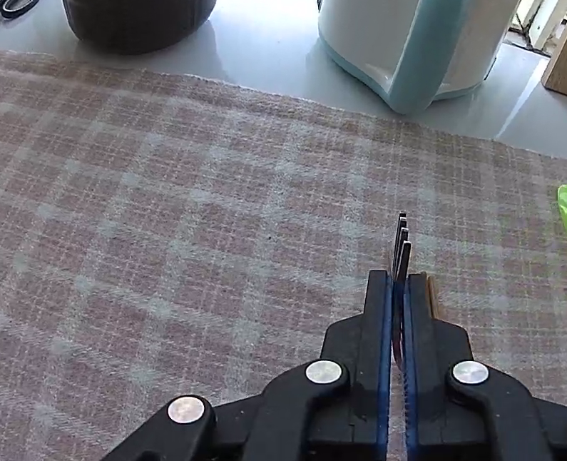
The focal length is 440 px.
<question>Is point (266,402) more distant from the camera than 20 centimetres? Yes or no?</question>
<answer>no</answer>
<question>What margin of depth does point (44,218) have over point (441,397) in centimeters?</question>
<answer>It's 17.9 centimetres farther away.</answer>
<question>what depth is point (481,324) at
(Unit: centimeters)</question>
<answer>I'd estimate 23.8 centimetres.</answer>
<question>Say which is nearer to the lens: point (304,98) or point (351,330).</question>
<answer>Point (351,330) is nearer the lens.</answer>
